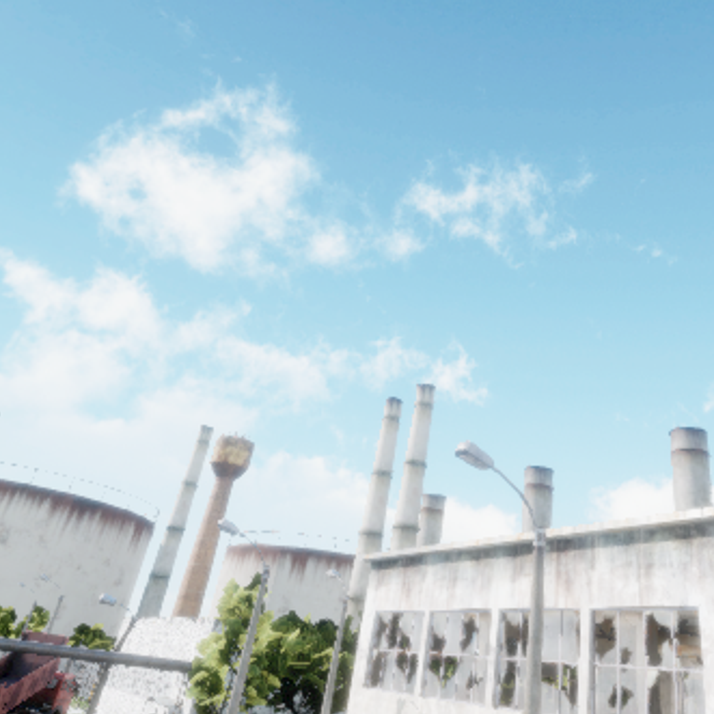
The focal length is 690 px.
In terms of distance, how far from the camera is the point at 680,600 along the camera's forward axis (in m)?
17.4

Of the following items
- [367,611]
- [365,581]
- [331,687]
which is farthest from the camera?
[365,581]

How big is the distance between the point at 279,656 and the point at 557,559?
27.2 m

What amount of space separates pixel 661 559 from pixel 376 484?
62.1 m

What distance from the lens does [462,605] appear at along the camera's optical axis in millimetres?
25446

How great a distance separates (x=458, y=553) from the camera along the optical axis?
2656 cm

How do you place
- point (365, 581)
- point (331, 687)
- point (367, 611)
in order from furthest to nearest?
1. point (365, 581)
2. point (331, 687)
3. point (367, 611)

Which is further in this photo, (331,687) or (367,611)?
(331,687)

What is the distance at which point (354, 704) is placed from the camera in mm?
29892

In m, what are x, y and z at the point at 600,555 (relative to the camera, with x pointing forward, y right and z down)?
(20.20, 7.17, 5.53)

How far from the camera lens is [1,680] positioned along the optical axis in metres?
53.6

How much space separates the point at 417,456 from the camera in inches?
2922

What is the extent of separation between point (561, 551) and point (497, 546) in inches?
129

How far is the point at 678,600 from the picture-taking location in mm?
17456

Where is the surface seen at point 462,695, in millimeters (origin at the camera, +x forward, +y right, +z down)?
(32263, 5011, 14031)

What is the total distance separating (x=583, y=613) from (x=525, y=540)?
10.2 feet

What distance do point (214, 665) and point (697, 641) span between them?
26.8 meters

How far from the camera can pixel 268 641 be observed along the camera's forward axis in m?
46.0

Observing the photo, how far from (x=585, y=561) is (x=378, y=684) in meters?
13.4

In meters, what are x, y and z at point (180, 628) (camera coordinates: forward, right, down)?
(57.13, -11.72, 18.75)

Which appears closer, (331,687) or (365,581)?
(331,687)

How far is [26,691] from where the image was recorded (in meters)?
51.3
